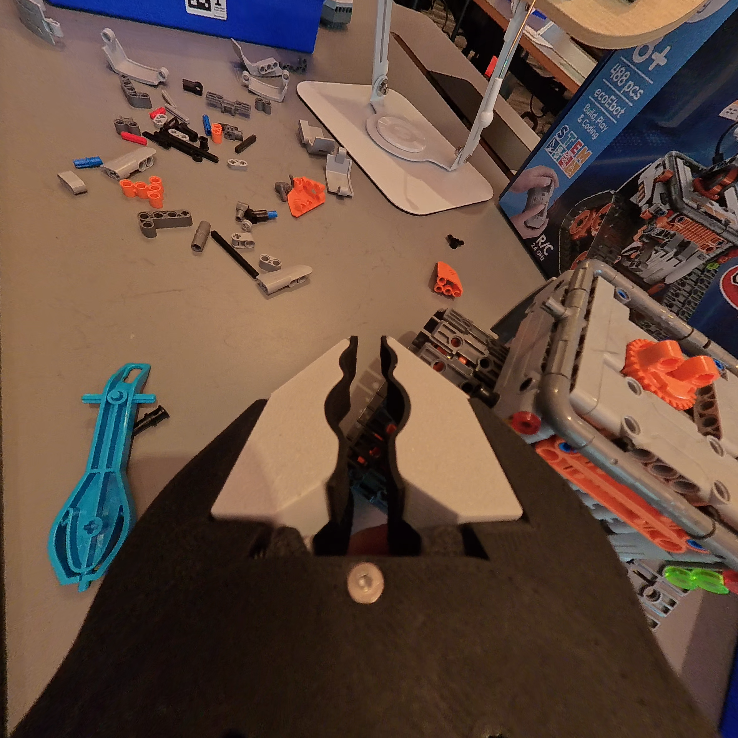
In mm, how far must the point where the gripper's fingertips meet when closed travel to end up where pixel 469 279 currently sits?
183

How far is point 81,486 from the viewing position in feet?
0.415

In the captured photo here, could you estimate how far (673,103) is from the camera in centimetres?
23.0

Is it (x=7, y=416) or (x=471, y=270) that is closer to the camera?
(x=7, y=416)

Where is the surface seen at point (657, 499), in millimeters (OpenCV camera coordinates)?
(79, 36, 85)

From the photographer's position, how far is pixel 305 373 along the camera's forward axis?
0.347ft

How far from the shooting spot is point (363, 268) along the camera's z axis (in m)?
0.254

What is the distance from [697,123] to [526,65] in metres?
2.115

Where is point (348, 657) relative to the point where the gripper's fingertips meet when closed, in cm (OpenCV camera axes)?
(-0.3, 5.4, -11.0)

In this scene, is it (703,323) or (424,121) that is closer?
(703,323)

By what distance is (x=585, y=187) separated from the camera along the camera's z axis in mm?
288

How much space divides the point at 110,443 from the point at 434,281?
24.7 centimetres

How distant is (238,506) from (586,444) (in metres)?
0.091

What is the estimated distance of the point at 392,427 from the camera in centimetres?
13.8

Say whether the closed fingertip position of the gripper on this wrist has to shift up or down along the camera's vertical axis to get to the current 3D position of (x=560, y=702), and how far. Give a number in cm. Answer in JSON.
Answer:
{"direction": "down", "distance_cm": 5.6}

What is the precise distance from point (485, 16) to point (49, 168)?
2.588 metres

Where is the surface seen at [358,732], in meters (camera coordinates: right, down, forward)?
(-0.001, 0.043, 0.036)

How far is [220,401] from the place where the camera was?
17.2 centimetres

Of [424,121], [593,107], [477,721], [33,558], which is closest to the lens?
[477,721]

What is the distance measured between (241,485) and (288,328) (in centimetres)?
15.0

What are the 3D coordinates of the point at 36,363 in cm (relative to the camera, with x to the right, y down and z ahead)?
(-16.3, -0.3, 15.2)

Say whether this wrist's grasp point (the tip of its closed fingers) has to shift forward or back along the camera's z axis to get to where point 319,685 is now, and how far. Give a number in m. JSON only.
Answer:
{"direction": "back", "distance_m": 0.113}

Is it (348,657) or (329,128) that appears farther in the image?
(329,128)

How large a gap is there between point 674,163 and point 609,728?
344mm

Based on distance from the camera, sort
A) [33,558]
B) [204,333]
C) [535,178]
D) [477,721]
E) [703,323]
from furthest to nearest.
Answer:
1. [535,178]
2. [703,323]
3. [204,333]
4. [33,558]
5. [477,721]

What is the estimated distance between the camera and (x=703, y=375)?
4.44 inches

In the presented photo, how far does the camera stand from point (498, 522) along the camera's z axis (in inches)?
2.46
